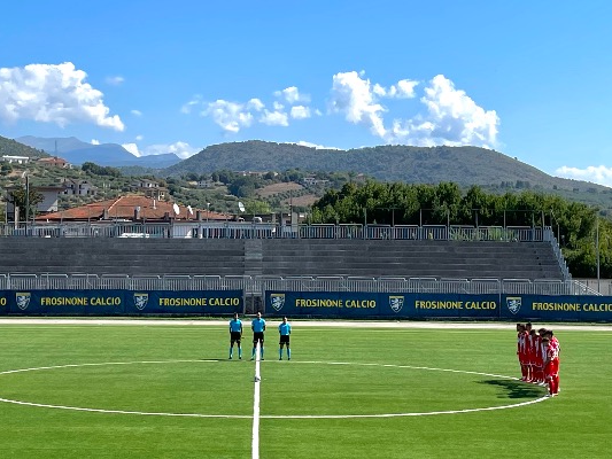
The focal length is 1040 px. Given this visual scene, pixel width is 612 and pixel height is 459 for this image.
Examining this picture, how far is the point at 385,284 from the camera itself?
65.3 metres

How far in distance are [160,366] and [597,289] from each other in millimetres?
45266

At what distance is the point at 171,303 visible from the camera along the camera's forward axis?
2447 inches

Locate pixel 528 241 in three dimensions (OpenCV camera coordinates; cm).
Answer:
(1692, 92, 7991)

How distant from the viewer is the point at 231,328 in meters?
35.8

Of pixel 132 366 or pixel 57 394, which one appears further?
pixel 132 366

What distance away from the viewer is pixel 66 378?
2948 centimetres

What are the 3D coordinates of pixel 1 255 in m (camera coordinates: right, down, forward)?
(-22.55, 1.92, 76.07)

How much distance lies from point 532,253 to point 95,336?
40946mm

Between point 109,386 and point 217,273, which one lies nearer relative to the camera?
point 109,386

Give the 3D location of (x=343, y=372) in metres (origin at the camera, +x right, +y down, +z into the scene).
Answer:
(1.17, 4.41, 32.16)

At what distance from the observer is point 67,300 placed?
61.9 meters

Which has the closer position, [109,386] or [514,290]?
[109,386]

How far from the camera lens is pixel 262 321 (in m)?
35.2

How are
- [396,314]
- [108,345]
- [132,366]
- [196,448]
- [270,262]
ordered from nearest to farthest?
[196,448] < [132,366] < [108,345] < [396,314] < [270,262]

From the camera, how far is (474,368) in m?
34.2

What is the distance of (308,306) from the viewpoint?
204ft

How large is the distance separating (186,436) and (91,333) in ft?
98.0

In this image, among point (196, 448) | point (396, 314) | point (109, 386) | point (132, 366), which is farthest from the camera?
point (396, 314)

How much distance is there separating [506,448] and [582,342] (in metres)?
28.6

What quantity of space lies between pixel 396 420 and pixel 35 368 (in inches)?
552

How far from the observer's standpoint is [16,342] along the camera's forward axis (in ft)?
139

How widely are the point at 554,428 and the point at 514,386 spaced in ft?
24.2
